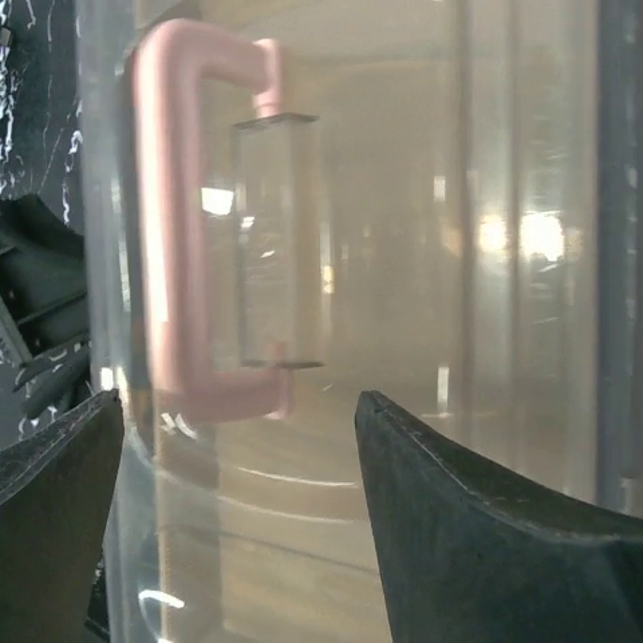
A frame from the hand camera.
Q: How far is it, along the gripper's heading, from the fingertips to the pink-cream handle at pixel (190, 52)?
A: 7 cm along the approach axis.
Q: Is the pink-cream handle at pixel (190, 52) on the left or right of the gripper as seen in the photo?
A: Confirmed: left.
